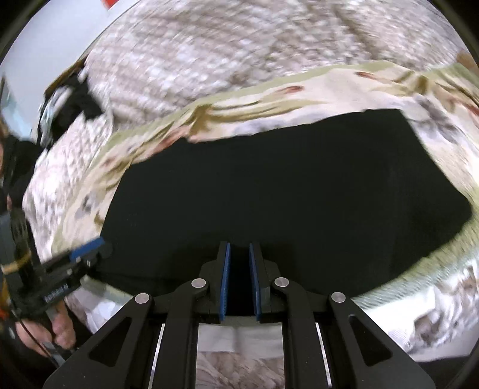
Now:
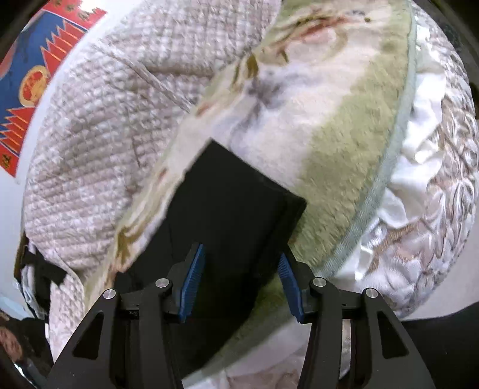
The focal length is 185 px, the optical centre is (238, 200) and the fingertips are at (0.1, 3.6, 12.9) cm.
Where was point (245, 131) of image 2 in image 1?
[419, 129]
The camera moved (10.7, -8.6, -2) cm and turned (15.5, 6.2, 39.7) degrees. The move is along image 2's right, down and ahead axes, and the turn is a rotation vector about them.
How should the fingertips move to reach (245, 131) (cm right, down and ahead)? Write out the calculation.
Match in image 1: (419, 129)
Lens distortion: too large to triangulate
Depth by eye ~ 20.3 cm
Right of the camera ~ 0.8 cm
Down from the camera ~ -8.0 cm
From the fingertips = (right, down, depth) - fingertips = (0.8, -8.0, 20.3) - (0.1, 3.6, 12.9) = (0.7, -11.6, 7.4) cm
Between the fingers? no
